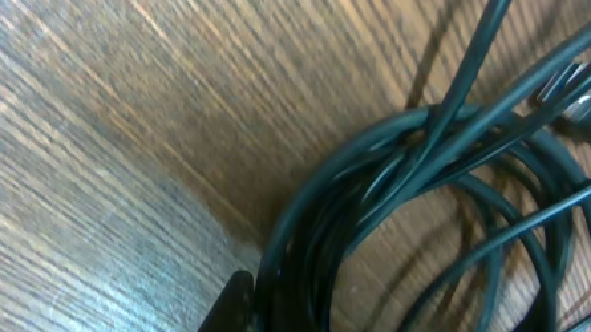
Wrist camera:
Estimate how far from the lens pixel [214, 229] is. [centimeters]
Depth: 10.3 centimeters.
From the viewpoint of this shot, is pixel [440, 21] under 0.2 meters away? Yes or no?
yes
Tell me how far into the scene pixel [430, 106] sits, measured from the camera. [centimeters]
Pixel [430, 106] sits about 10.8 centimeters away.
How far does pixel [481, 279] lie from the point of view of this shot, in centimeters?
Pixel [481, 279] sits about 14.9 centimeters away.
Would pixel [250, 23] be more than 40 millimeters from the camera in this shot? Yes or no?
yes
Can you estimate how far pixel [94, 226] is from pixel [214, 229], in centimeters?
Approximately 2.7 centimeters.
